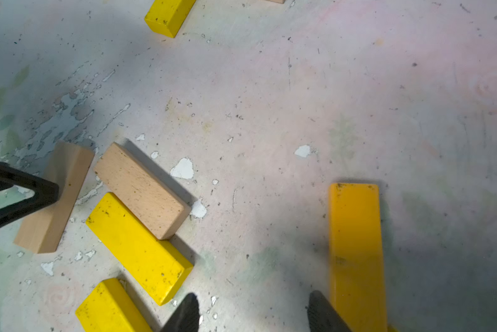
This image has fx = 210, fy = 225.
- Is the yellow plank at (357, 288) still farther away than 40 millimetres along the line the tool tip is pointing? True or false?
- false
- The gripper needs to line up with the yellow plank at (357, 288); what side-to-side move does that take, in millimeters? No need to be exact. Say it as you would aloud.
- right sixty-five millimetres
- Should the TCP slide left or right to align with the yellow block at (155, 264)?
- left
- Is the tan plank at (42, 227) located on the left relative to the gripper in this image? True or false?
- true
